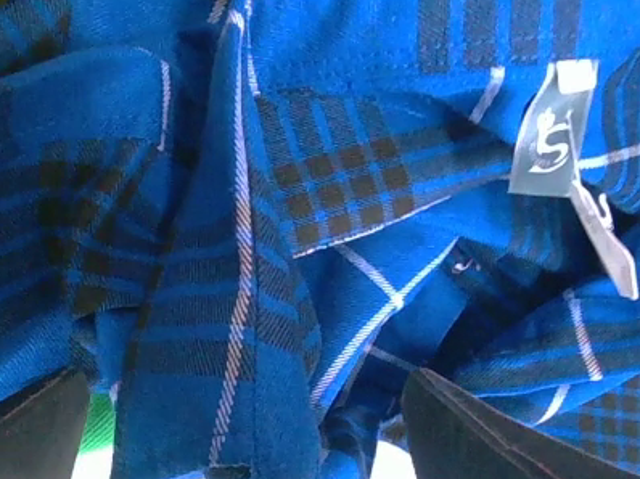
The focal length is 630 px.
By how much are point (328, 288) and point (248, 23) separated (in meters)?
0.094

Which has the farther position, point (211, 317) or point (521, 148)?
point (521, 148)

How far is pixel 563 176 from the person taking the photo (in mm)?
179

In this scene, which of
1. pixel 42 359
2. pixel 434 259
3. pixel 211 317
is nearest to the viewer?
pixel 211 317

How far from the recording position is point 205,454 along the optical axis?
0.378 ft

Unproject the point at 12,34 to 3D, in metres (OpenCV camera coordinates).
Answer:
(-0.074, -0.049, 0.148)

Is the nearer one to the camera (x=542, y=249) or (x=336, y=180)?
(x=336, y=180)

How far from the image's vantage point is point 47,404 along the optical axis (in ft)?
0.376

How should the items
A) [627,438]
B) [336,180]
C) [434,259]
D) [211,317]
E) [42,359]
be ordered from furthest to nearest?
[627,438] → [434,259] → [336,180] → [42,359] → [211,317]

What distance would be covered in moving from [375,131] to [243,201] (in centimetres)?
7.7

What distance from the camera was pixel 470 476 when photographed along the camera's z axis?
4.13 inches

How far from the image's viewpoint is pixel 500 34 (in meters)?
0.156

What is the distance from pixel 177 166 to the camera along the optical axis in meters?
0.166

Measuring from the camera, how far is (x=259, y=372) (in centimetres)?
11.8

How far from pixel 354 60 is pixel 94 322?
0.300ft

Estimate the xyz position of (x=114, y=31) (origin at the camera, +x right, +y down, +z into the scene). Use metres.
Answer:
(-0.056, -0.056, 0.171)

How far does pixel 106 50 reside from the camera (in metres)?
0.148

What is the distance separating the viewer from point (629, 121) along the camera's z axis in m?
0.193

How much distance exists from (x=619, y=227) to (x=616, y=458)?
0.311 feet

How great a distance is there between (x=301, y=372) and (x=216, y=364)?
0.018 m

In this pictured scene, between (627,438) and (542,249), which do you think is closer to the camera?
(542,249)

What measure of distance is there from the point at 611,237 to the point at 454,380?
0.237 ft

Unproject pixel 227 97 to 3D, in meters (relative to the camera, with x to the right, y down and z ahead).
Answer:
(-0.021, -0.032, 0.145)
